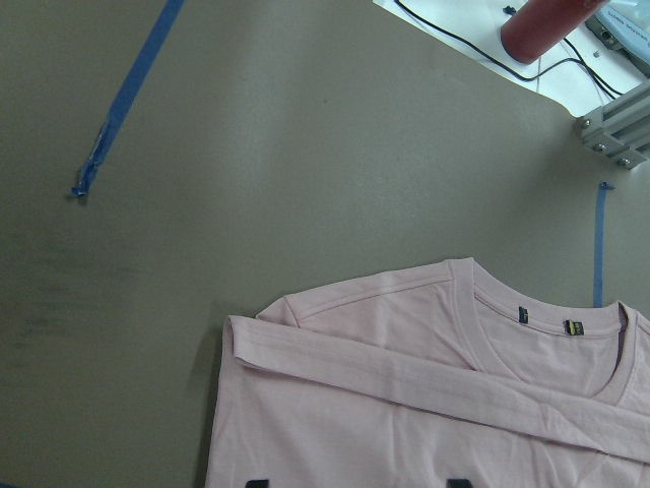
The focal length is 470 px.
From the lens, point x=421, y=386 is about 12.4in away.
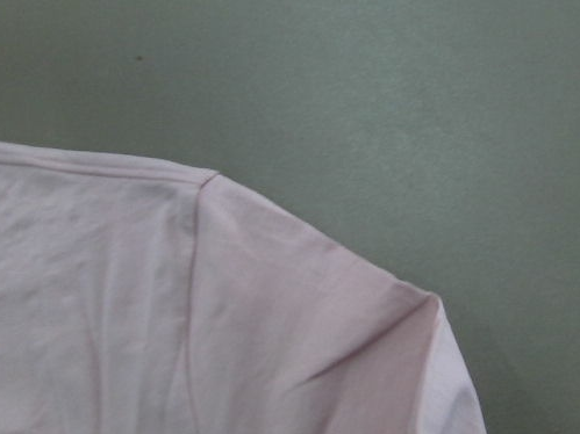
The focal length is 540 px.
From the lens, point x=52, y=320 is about 8.8in away.
